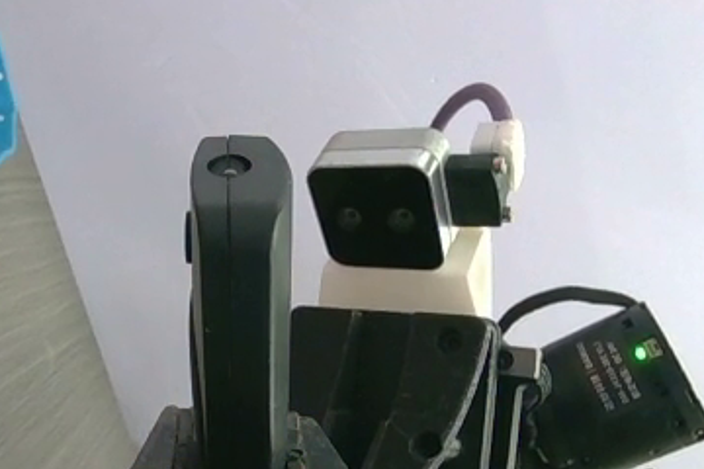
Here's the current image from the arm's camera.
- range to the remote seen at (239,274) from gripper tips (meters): 0.063
